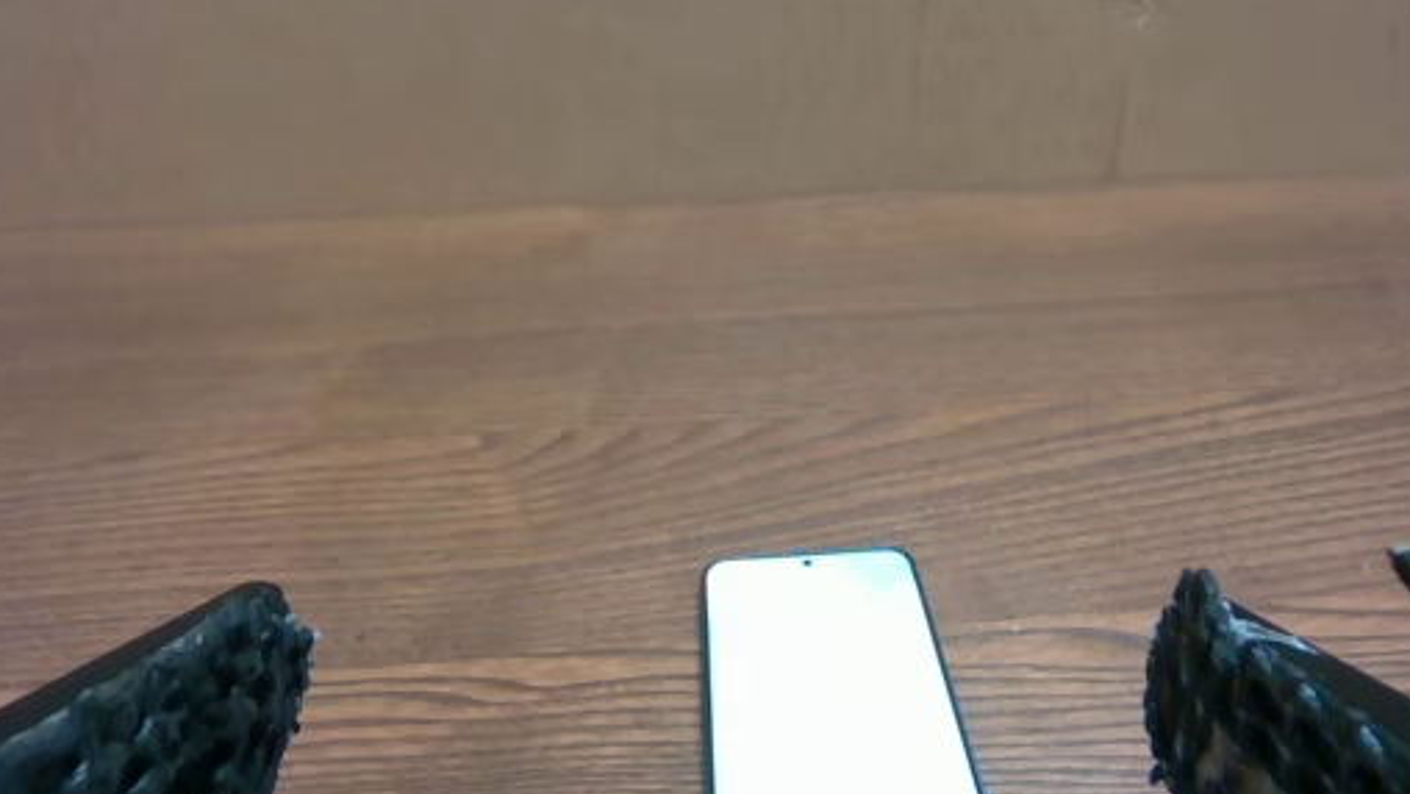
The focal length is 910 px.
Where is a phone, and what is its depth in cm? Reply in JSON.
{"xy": [834, 714], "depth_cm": 27.0}
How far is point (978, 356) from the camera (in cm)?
45.3
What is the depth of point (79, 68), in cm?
56.5
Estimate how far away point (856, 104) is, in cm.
60.9
